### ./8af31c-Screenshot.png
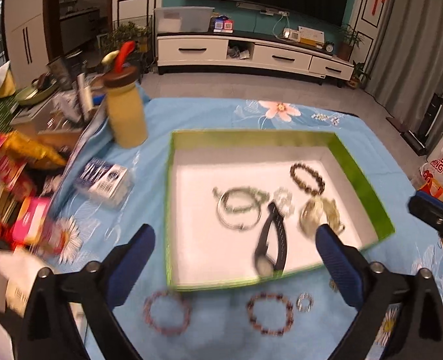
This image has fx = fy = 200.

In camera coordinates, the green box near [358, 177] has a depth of twenty-five centimetres.
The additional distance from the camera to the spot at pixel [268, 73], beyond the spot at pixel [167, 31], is forty-five centimetres.
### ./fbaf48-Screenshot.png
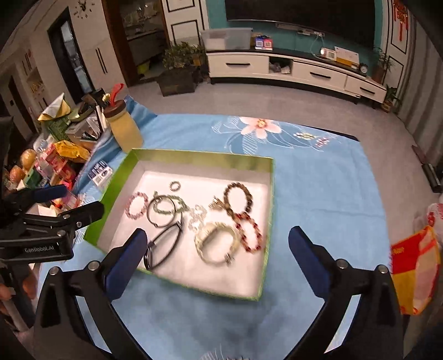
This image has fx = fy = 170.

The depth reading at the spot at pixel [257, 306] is nineteen centimetres.
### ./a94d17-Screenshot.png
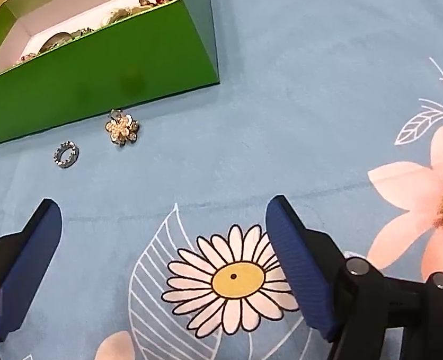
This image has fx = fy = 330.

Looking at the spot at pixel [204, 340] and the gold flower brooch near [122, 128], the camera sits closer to the spot at pixel [204, 340].
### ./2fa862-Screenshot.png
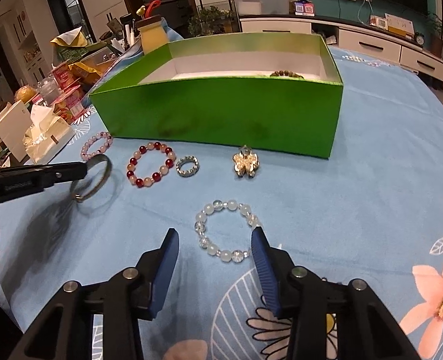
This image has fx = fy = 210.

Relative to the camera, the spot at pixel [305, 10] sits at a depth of one hundred eighteen centimetres.
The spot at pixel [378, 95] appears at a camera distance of twenty-four centimetres.
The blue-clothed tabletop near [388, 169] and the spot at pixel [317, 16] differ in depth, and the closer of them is the blue-clothed tabletop near [388, 169].
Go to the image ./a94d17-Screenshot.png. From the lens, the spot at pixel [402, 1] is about twenty-one centimetres away.
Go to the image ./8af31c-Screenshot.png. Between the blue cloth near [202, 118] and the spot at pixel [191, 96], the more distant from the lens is the spot at pixel [191, 96].
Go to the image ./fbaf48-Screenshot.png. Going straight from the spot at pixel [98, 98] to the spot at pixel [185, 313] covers fifty-eight centimetres.
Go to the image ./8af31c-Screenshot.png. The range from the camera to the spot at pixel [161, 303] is nineteen centimetres.
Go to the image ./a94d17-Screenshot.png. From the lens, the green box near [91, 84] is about twenty-two centimetres away.
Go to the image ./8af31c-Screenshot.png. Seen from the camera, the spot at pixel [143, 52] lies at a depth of one hundred forty-four centimetres.
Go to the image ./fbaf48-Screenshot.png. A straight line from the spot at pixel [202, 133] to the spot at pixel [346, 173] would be thirty-seven centimetres long.
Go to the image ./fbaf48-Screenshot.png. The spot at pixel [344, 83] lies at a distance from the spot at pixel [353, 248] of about one hundred eighty-one centimetres.
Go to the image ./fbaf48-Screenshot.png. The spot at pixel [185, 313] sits nineteen centimetres from the camera.
